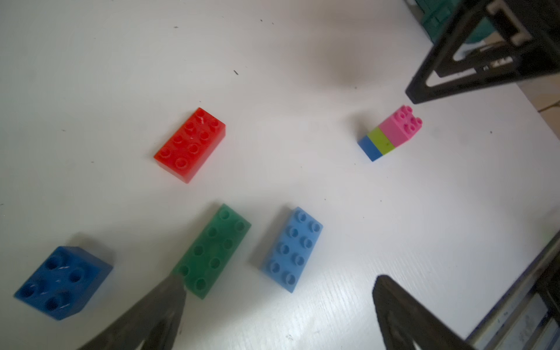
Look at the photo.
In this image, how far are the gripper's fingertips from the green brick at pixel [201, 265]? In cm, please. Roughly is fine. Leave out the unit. 8
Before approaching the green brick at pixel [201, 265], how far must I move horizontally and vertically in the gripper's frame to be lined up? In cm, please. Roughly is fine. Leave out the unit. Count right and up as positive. (-6, -4)
